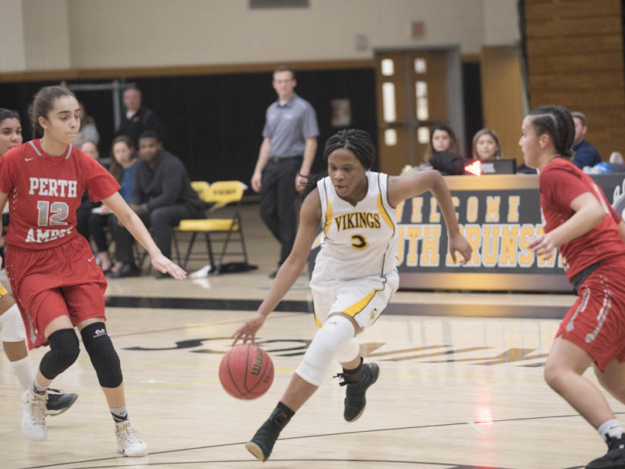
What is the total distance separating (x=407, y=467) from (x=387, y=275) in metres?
1.24

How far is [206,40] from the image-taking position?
41038mm

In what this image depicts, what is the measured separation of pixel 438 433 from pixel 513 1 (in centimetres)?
2949

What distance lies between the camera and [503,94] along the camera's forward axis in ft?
134

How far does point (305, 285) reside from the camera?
2083 centimetres

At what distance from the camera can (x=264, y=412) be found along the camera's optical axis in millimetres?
10920

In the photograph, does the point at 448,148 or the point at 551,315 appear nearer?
the point at 551,315

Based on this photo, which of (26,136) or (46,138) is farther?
(26,136)

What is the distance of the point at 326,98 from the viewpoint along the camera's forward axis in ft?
140

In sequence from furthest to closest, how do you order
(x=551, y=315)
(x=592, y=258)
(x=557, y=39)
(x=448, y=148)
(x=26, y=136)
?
(x=26, y=136)
(x=557, y=39)
(x=448, y=148)
(x=551, y=315)
(x=592, y=258)

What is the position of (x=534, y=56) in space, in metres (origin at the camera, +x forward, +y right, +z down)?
(29.94, 3.07, -2.45)

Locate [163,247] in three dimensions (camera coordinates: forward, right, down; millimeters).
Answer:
(22611, -1549, 133)

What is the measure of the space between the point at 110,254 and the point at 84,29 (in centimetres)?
1437

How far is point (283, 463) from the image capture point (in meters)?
8.96

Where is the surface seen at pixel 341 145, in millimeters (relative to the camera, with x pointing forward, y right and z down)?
(9222, 123, -376)

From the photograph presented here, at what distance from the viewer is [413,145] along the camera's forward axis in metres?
44.7

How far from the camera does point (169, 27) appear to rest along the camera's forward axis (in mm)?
40781

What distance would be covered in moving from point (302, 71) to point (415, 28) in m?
2.52

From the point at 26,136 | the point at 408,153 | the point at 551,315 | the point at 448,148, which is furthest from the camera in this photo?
the point at 408,153

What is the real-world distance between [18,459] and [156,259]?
1060mm

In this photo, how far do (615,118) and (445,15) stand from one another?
45.6ft

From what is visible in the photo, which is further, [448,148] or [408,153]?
[408,153]

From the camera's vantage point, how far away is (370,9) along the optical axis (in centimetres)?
4204
